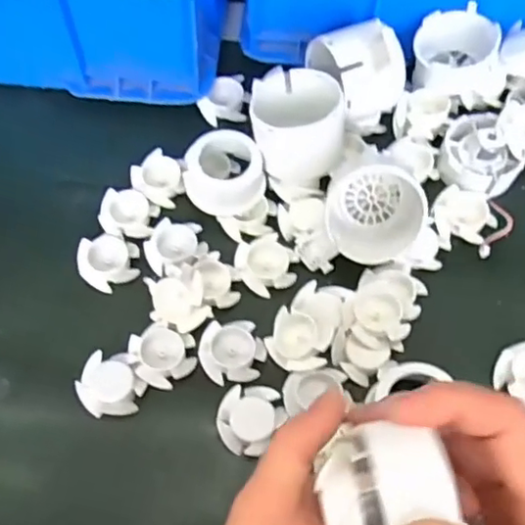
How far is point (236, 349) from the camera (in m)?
0.37
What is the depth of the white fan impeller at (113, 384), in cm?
36.2
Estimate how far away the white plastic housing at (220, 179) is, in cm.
40.4
